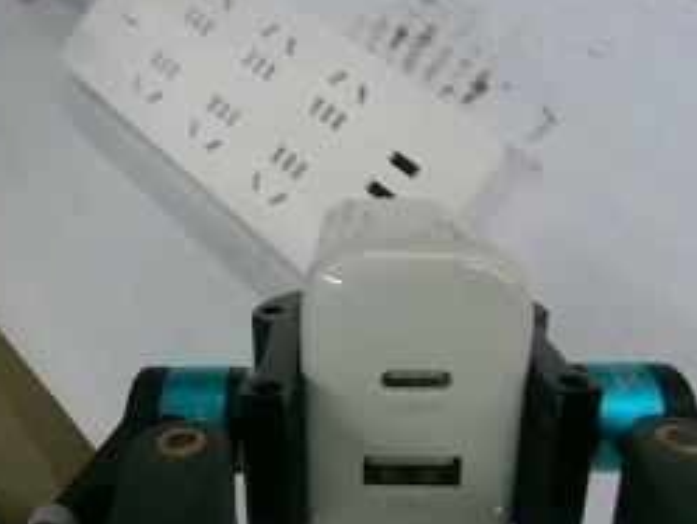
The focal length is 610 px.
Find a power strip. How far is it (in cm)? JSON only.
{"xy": [284, 110], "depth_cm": 25.3}
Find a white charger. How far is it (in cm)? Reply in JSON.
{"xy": [412, 404], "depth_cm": 8.6}
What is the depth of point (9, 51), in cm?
35.3
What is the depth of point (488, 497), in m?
0.090
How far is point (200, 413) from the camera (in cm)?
8.6
